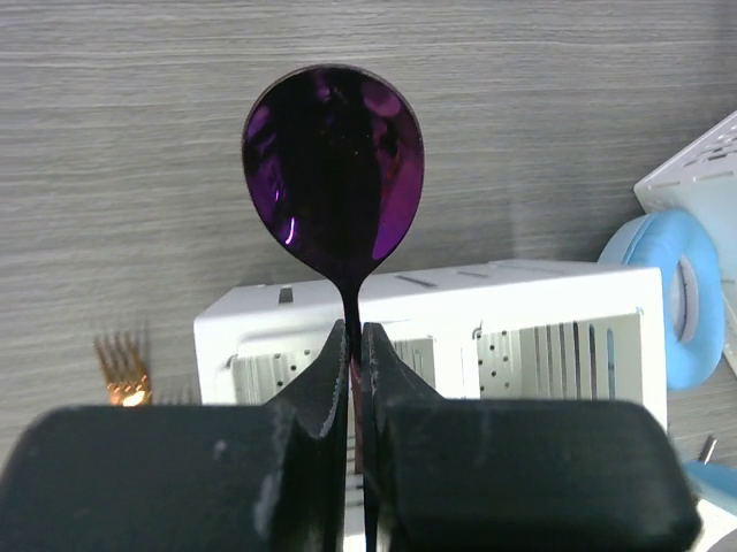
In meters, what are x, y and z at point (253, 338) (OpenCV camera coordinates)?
(-0.041, 0.021, 0.161)

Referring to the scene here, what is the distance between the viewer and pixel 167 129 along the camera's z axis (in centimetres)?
27.1

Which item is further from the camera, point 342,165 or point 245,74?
point 245,74

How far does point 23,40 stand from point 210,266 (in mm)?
163

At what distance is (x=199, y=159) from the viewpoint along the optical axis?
0.904 feet

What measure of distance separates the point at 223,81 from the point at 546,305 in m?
0.23

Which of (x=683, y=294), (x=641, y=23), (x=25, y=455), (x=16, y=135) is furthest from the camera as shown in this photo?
(x=641, y=23)

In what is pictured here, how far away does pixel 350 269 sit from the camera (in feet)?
0.42

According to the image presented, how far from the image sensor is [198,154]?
10.83 inches

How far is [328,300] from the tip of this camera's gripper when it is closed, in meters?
0.03

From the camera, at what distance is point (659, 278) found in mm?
188

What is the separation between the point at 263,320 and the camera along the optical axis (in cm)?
16.2

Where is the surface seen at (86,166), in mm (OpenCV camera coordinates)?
(-167, -66, 264)

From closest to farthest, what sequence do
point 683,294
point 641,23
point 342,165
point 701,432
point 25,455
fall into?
point 25,455, point 342,165, point 683,294, point 641,23, point 701,432

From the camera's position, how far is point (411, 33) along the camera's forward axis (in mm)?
295

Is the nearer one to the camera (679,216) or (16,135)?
(16,135)

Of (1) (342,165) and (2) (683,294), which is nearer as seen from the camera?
(1) (342,165)

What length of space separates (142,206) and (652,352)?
280 millimetres

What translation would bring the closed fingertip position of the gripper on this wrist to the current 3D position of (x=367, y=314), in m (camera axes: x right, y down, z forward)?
(0.003, -0.005, 0.016)

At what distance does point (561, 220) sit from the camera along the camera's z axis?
32.1 cm

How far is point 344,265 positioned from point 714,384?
368 mm

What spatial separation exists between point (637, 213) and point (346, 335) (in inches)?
11.43

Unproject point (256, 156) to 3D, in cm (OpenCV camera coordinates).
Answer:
(-2.9, -3.1, 11.6)

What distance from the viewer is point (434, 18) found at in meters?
0.30

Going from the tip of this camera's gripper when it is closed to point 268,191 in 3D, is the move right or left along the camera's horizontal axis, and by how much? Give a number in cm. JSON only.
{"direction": "left", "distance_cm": 2.3}

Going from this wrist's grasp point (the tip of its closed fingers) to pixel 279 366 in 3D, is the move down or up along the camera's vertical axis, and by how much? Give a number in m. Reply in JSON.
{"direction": "down", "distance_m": 0.031}

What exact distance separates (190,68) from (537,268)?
0.23 m
